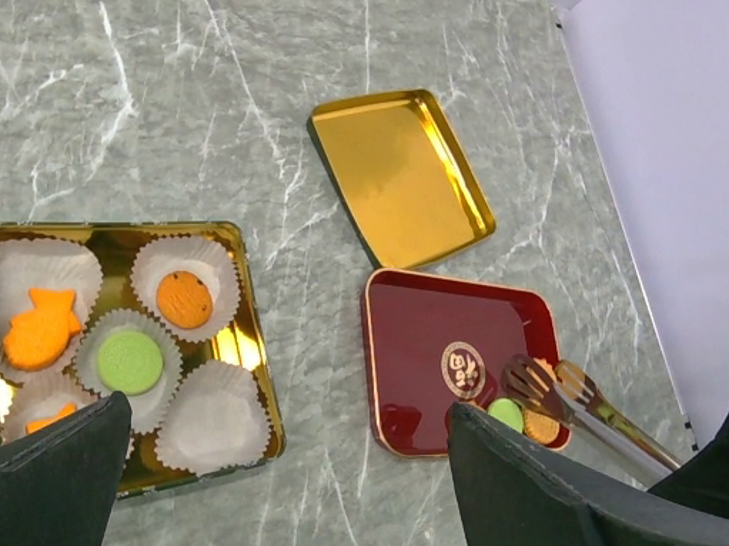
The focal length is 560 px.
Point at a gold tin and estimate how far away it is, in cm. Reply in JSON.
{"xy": [388, 148], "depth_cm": 56.2}
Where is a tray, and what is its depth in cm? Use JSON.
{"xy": [420, 317], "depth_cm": 52.3}
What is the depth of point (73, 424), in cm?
11.9
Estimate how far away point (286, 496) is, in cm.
42.1
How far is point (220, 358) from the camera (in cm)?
39.9
